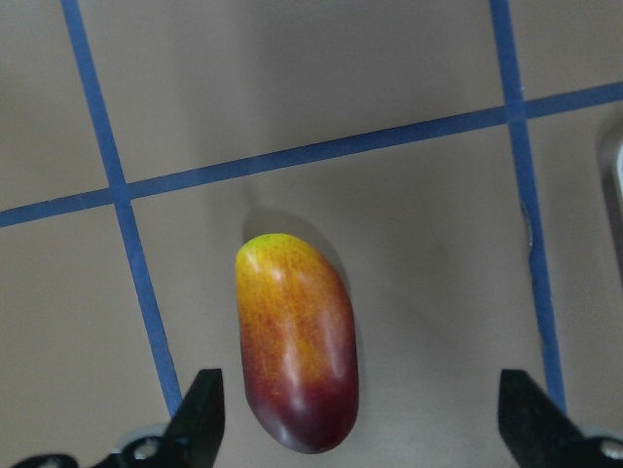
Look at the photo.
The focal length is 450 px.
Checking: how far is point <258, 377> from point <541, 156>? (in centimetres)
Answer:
19.7 cm
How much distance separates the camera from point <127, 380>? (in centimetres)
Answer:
28.6 cm
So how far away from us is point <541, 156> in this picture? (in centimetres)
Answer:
25.3 cm
